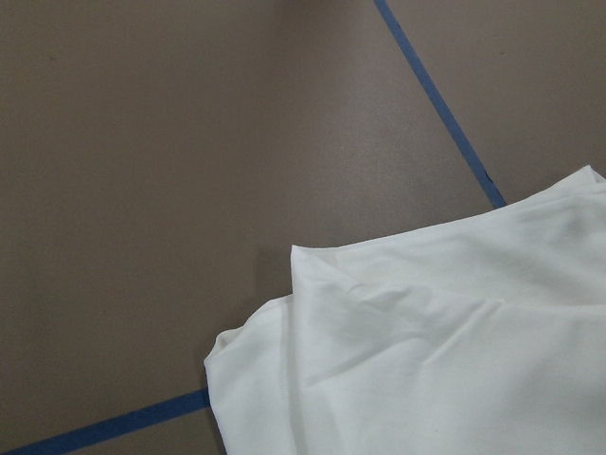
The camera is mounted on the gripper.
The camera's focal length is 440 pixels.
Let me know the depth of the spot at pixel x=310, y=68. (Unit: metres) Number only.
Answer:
0.350
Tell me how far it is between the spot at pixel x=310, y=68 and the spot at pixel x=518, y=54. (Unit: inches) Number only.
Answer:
6.8
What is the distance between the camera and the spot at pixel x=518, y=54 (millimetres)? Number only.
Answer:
361
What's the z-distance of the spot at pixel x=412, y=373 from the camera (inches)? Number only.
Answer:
9.8
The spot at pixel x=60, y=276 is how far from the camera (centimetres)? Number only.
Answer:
27.3
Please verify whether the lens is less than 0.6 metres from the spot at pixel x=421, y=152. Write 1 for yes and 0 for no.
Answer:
1
